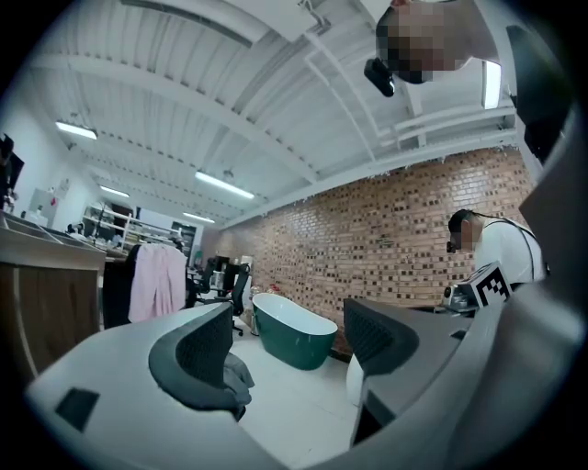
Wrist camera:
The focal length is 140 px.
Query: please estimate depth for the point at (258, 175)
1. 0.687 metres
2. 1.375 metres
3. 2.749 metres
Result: 3.
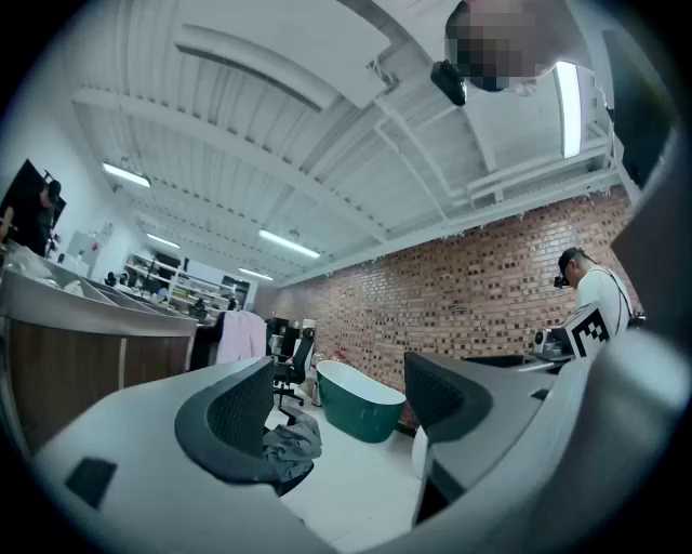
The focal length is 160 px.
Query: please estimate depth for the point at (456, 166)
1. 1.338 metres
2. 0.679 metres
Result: 1.
